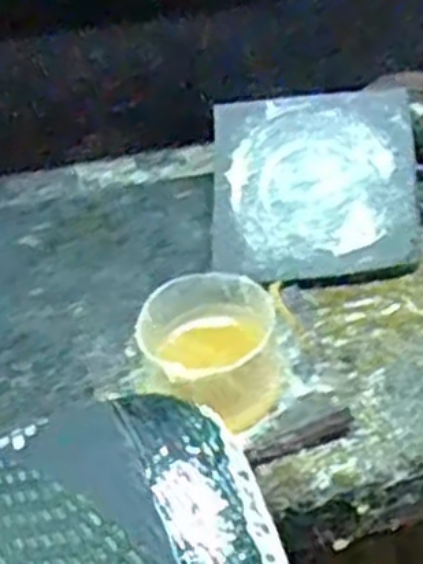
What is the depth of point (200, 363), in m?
0.457
